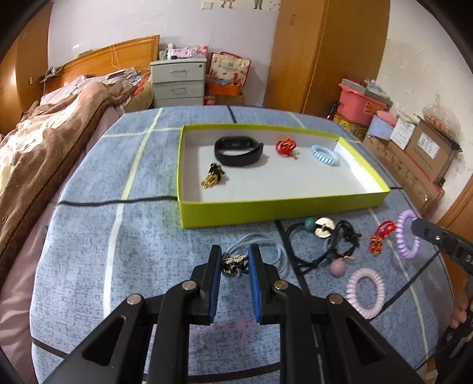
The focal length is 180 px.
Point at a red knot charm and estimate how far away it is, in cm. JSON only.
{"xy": [286, 146], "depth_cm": 25.7}
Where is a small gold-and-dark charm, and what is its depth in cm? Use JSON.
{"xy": [233, 262], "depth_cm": 12.2}
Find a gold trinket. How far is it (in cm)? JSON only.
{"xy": [213, 176], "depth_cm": 19.3}
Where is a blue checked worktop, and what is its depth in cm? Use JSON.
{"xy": [118, 251], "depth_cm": 12.9}
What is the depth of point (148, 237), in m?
0.144
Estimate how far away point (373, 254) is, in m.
0.156
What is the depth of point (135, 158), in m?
0.218
